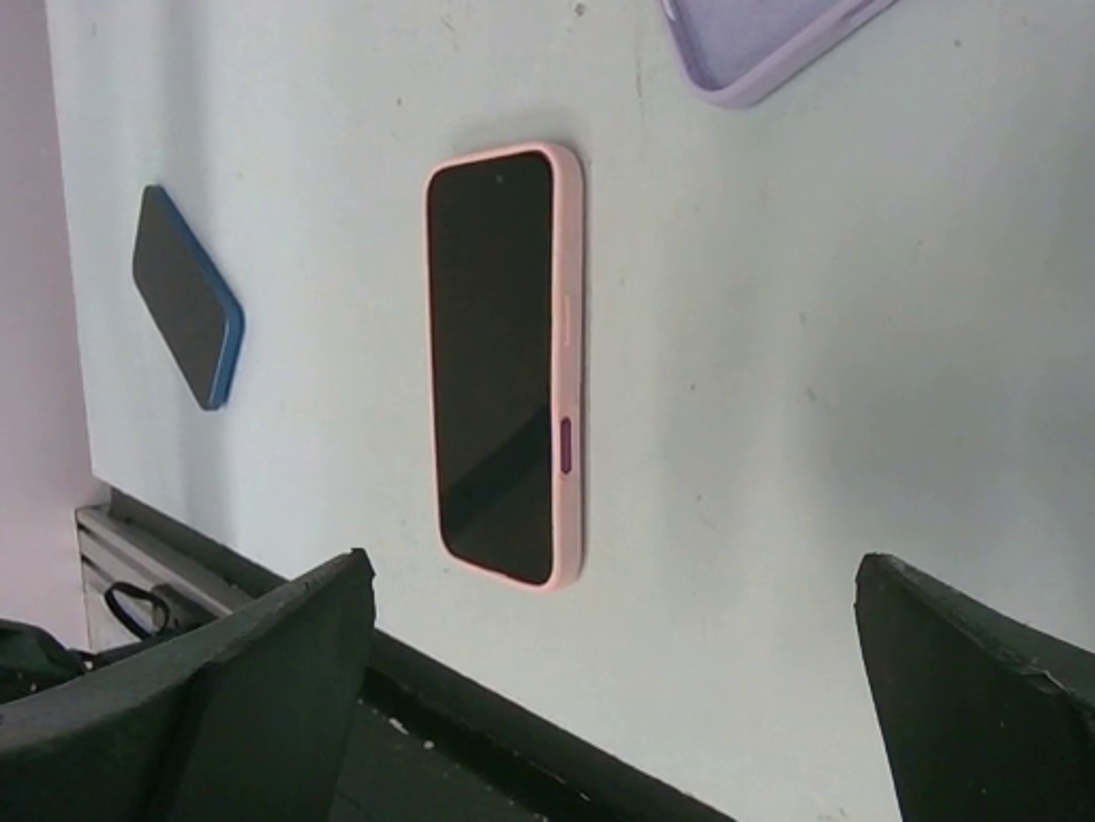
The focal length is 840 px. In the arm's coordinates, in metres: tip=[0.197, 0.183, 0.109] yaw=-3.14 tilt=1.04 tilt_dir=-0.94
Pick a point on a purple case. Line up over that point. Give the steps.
Purple case: at (751, 20)
Where the gripper would land: (873, 511)
Gap right in the picture ≈ -0.033 m
Gap up in the picture ≈ 0.126 m
Picture right, in the arm's axes = (cos(yaw), sin(yaw)) = (cos(-3.14), sin(-3.14)) = (-1.000, -0.002)
Picture up, in the arm's axes = (-sin(yaw), cos(yaw)) = (0.002, -1.000)
Move = gap right × picture right + gap up × picture up = -0.033 × (-1.000, -0.002) + 0.126 × (0.002, -1.000) = (0.033, -0.126) m
Target = tip + move = (0.197, 0.183) + (0.033, -0.126) = (0.230, 0.057) m
Distance to move = √(0.033² + (-0.126)²) = 0.130 m
Lined up before moving (within 0.02 m)? 0.130 ≥ 0.02, so no
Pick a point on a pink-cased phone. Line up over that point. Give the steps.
Pink-cased phone: at (565, 255)
Where the gripper would land: (873, 511)
Gap right in the picture ≈ -0.101 m
Gap up in the picture ≈ 0.073 m
Picture right, in the arm's axes = (cos(yaw), sin(yaw)) = (cos(-3.14), sin(-3.14)) = (-1.000, -0.002)
Picture up, in the arm's axes = (-sin(yaw), cos(yaw)) = (0.002, -1.000)
Move = gap right × picture right + gap up × picture up = -0.101 × (-1.000, -0.002) + 0.073 × (0.002, -1.000) = (0.101, -0.073) m
Target = tip + move = (0.197, 0.183) + (0.101, -0.073) = (0.298, 0.110) m
Distance to move = √(0.101² + (-0.073)²) = 0.125 m
Lined up before moving (within 0.02 m)? 0.125 ≥ 0.02, so no
